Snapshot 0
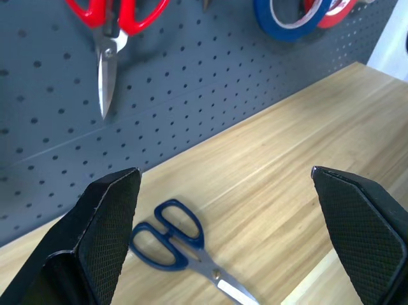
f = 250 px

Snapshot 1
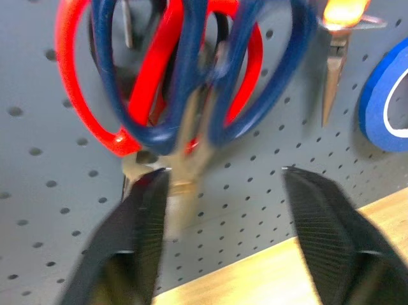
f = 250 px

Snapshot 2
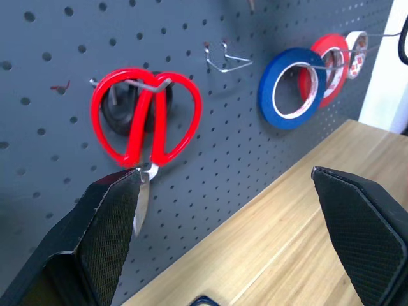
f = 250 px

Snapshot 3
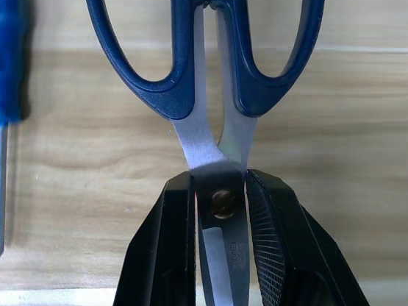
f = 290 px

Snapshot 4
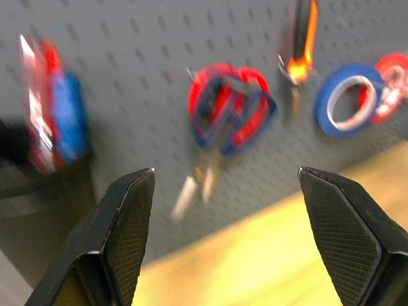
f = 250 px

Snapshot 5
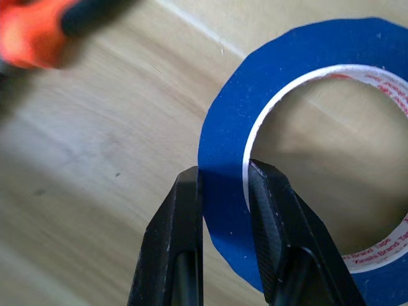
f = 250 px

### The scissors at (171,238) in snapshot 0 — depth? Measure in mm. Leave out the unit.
291

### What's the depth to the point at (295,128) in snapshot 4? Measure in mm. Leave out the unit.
375

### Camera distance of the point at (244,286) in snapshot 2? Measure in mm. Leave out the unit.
326

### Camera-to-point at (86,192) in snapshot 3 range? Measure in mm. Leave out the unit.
154

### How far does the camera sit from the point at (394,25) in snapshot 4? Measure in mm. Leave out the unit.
368

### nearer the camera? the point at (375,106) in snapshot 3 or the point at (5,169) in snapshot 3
point at (5,169) in snapshot 3

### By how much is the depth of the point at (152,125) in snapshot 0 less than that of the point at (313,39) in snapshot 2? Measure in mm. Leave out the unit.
52

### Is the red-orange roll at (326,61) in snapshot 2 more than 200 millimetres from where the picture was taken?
Yep.

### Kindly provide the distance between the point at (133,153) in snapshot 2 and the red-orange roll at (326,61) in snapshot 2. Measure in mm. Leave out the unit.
355

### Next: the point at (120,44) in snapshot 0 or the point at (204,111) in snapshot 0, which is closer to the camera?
point at (120,44) in snapshot 0

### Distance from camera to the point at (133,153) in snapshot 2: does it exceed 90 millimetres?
Yep.

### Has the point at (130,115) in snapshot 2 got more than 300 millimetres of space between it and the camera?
Nope.

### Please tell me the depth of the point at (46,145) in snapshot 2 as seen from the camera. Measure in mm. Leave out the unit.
204

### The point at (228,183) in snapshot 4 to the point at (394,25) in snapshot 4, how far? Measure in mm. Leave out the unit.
343

